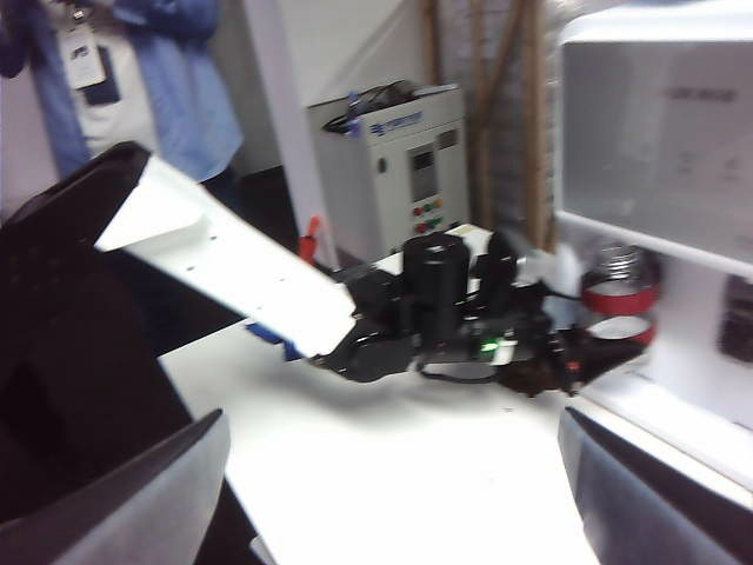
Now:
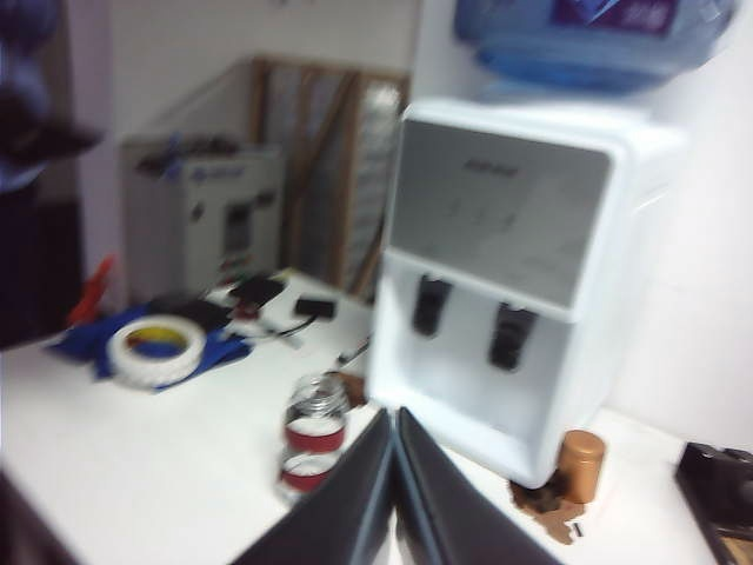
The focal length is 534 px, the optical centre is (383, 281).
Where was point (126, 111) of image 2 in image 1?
[307, 75]
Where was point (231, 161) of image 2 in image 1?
[408, 106]
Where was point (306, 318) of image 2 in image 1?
hidden
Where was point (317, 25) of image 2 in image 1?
out of view
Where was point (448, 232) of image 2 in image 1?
[641, 187]
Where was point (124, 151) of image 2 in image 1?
[310, 113]
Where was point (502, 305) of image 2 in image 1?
[734, 278]
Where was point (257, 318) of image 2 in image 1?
hidden
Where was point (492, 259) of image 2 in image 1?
[709, 220]
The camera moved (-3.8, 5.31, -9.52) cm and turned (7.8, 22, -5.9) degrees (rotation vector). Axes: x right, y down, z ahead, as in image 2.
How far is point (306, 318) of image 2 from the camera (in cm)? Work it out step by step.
In image 1: hidden, so can't triangulate
Depth ≈ 94.2 cm
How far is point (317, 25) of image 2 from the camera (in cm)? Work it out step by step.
In image 1: out of view, so can't triangulate
Depth ≈ 243.8 cm
